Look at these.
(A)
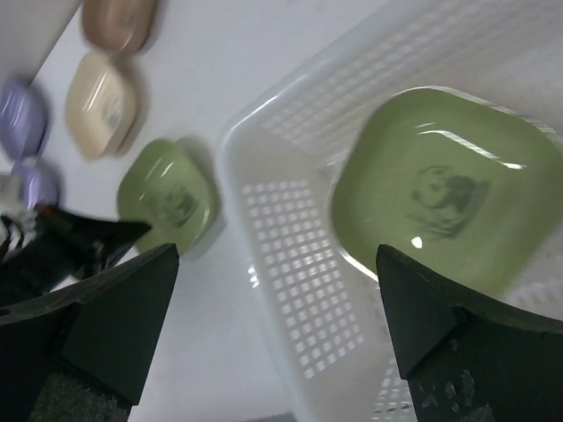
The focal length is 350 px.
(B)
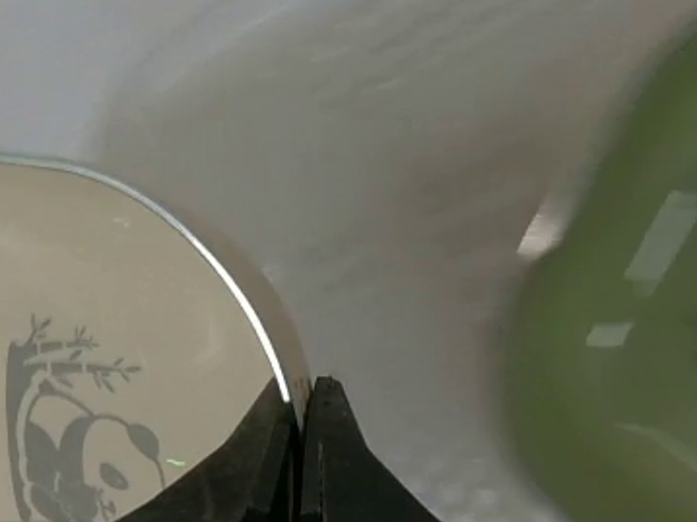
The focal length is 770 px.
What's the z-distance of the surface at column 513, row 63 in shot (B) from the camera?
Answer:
It's roughly 23.3 centimetres from the lens.
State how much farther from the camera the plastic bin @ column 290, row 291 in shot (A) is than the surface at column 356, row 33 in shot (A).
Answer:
Around 6.8 centimetres deeper.
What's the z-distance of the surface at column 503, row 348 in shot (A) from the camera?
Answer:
I'd estimate 6.0 centimetres.
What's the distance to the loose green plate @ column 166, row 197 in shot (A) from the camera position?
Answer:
About 48.1 centimetres from the camera.
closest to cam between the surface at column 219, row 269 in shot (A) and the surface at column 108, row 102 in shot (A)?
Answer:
It's the surface at column 219, row 269 in shot (A).
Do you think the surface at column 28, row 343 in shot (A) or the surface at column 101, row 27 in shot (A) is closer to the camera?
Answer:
It's the surface at column 28, row 343 in shot (A).
